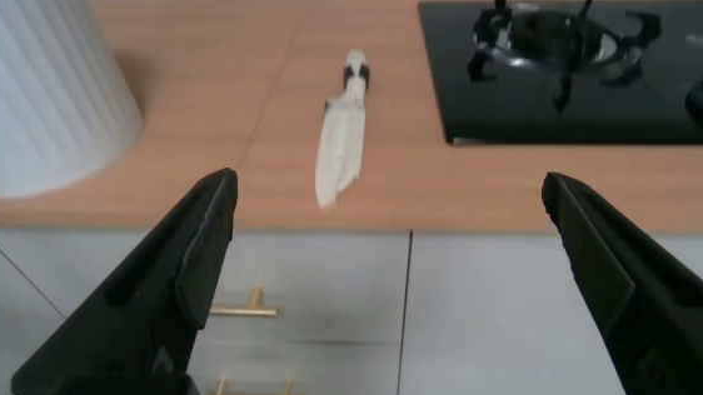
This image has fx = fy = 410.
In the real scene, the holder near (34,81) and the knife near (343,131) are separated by 248 mm, point to point.
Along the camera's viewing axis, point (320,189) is 342 mm out.
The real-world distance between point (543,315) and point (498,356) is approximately 110 mm.
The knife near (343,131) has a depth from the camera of 376 mm.
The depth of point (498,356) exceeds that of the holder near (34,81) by 184 mm.
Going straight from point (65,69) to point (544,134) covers 428 mm.
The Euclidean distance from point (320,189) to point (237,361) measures 349 mm.
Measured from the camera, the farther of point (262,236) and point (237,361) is point (237,361).
